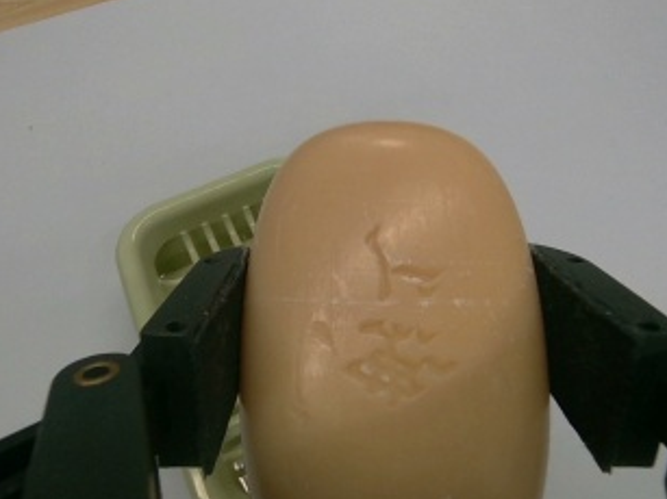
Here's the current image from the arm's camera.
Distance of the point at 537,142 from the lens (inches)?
9.2 inches
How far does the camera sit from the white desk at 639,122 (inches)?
9.4 inches
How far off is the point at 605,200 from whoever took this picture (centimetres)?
21.5 centimetres
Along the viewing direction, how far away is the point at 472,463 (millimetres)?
69 millimetres
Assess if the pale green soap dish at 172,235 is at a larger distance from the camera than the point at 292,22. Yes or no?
no
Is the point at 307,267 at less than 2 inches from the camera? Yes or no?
no
